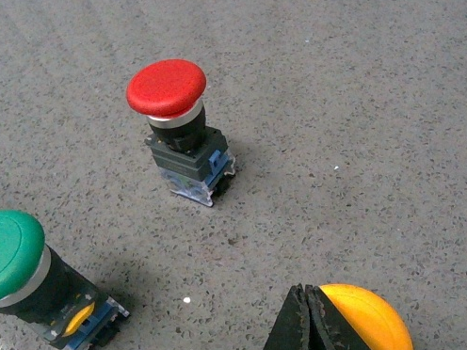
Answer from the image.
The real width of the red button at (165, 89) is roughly 35 millimetres.
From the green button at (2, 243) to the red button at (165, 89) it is 89 millimetres.
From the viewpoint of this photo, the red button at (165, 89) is 166 millimetres away.
